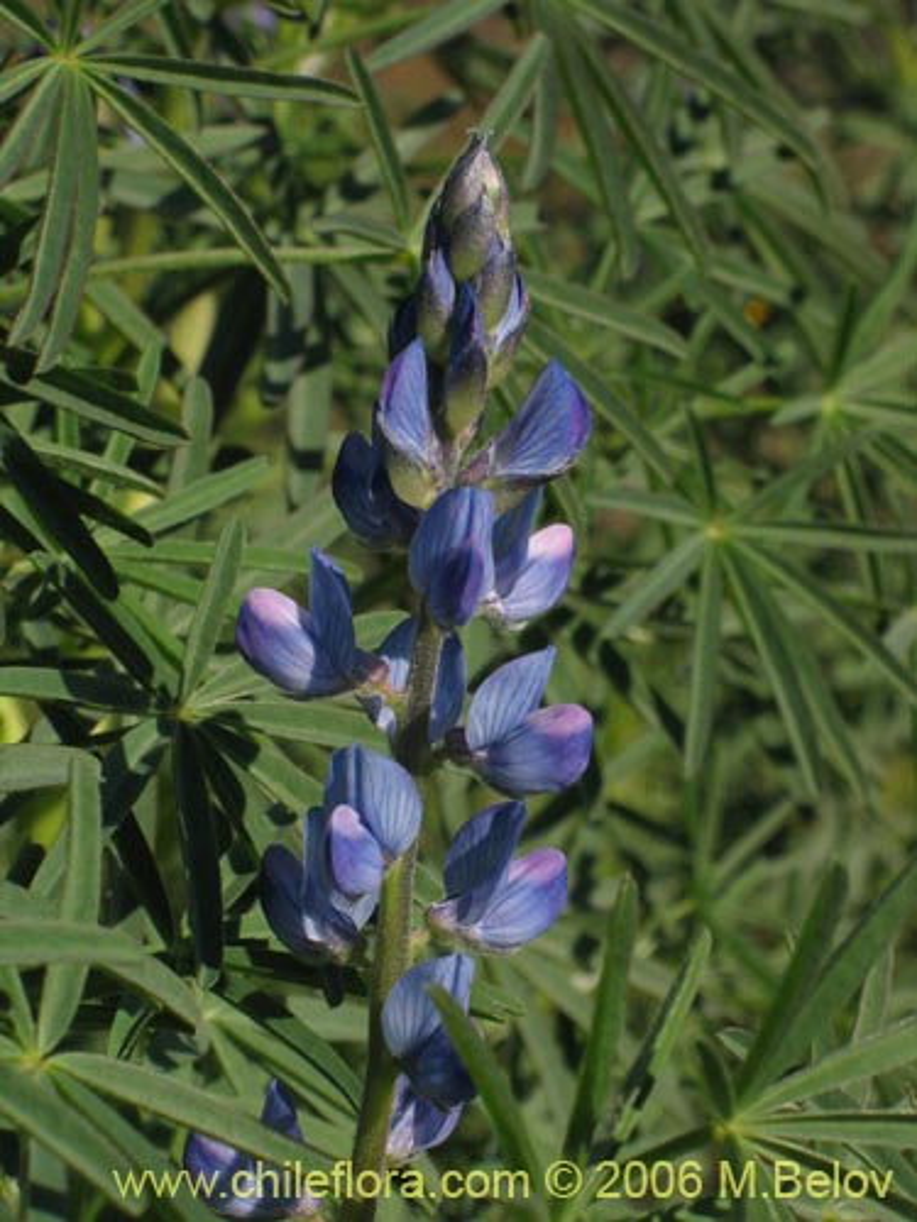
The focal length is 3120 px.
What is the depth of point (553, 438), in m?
0.380
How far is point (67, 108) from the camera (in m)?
0.438
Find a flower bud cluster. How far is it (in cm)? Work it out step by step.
Pixel: (448, 585)
Opposite edges: (397, 1157), (478, 138)
Apparent span = √((478 − 397)² + (1157 − 138)²) = 1022 px
Real span ≈ 12.4 cm
Depth = focal length × real span / apparent span = 3120 × 12.4 / 1022 = 37.9 cm
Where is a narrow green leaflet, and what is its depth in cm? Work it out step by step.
Pixel: (74, 900)
Opposite edges: (45, 1054), (94, 761)
Apparent span = √((94 − 45)² + (1054 − 761)²) = 297 px
Real span ≈ 3.6 cm
Depth = focal length × real span / apparent span = 3120 × 3.6 / 297 = 37.8 cm
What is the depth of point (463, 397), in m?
0.375
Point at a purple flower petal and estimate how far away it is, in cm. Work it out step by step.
Pixel: (409, 411)
Opposite edges: (402, 350), (421, 475)
Apparent span = √((421 − 402)² + (475 − 350)²) = 126 px
Real span ≈ 1.5 cm
Depth = focal length × real span / apparent span = 3120 × 1.5 / 126 = 37.1 cm
